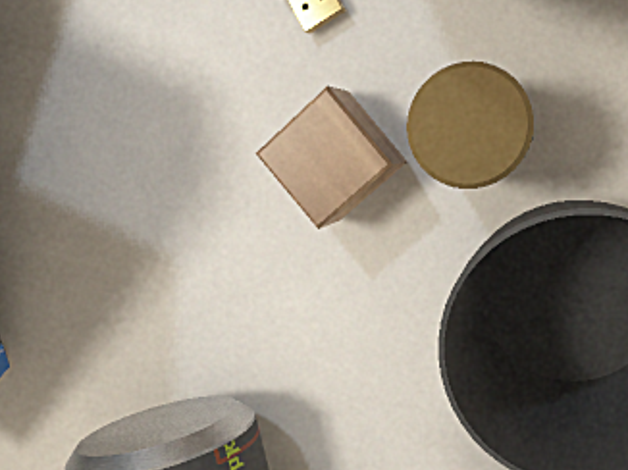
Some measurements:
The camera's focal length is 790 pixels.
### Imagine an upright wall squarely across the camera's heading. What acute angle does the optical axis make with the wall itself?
approximately 17 degrees

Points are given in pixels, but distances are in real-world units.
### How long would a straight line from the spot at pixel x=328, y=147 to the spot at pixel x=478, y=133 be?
approximately 45 millimeters

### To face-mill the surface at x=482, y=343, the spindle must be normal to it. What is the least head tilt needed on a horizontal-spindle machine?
approximately 7 degrees

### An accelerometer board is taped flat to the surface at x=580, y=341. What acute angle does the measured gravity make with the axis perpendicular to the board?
approximately 0 degrees

